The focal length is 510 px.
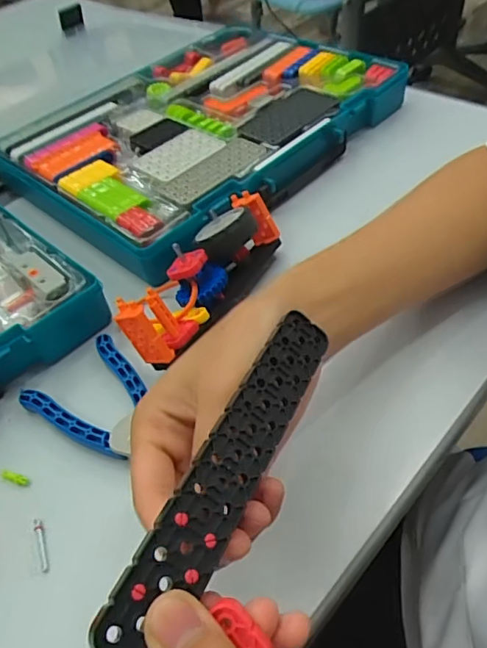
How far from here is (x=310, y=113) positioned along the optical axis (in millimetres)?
489

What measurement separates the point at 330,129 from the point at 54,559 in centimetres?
40.5

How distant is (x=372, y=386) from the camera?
0.331 meters

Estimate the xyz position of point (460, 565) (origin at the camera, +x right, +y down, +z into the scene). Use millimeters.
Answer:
(137, 152, 325)

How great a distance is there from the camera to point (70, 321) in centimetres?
36.9

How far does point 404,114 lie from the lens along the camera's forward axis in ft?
1.801

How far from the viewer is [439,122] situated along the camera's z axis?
0.555 metres

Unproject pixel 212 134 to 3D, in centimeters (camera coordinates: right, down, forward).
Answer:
(-2.9, -17.7, 48.2)

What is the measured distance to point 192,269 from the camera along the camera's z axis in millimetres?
352

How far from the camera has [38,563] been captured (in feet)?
0.917

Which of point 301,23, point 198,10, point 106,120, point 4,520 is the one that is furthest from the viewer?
point 198,10

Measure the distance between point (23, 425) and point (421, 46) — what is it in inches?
59.72

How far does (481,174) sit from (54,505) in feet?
1.113

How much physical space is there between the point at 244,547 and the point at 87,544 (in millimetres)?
140

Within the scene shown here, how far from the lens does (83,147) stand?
0.487 metres

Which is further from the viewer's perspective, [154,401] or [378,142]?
[378,142]

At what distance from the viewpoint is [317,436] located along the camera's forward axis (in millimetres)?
317

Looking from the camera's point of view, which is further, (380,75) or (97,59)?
(97,59)

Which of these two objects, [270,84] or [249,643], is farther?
[270,84]

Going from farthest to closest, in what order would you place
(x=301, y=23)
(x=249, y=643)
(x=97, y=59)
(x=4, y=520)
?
1. (x=301, y=23)
2. (x=97, y=59)
3. (x=4, y=520)
4. (x=249, y=643)

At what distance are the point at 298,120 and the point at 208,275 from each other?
209mm

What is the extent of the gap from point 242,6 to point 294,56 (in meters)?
2.171

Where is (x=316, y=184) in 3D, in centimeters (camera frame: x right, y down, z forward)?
(6.8, -13.0, 47.8)
